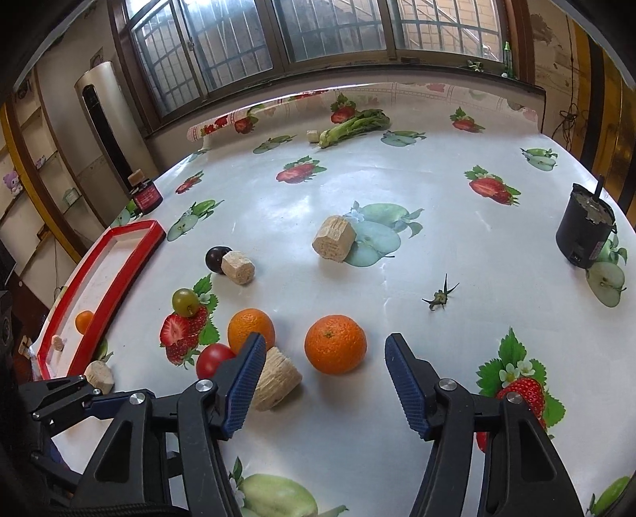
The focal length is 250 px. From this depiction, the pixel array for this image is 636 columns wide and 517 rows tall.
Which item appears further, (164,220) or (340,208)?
(164,220)

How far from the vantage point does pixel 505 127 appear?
0.350 m

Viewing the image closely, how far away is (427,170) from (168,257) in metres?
0.353

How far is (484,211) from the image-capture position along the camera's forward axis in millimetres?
212

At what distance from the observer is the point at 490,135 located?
1.125ft

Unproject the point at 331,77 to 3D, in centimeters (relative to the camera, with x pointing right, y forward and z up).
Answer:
(3.7, 94.3, 99.4)

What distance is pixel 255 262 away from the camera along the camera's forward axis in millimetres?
225

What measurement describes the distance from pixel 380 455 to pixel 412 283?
12.2 centimetres

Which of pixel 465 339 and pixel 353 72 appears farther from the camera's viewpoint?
pixel 353 72

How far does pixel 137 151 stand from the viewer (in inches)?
52.63

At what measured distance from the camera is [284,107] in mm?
485

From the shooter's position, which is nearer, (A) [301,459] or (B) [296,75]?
(A) [301,459]

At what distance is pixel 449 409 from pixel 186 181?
575 mm

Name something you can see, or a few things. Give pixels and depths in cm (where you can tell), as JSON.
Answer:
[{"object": "red tray", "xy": [137, 235], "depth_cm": 32.5}, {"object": "black pot", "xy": [584, 235]}, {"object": "dark jar", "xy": [147, 197], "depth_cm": 38.1}, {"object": "small orange", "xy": [84, 321]}, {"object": "leafy vegetable", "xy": [354, 125], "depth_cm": 38.3}]

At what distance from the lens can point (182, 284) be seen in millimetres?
228

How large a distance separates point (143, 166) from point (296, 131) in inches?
70.58

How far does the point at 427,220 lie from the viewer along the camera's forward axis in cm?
21.8

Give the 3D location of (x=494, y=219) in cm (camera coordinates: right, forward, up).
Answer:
(17.3, 20.2, 5.6)
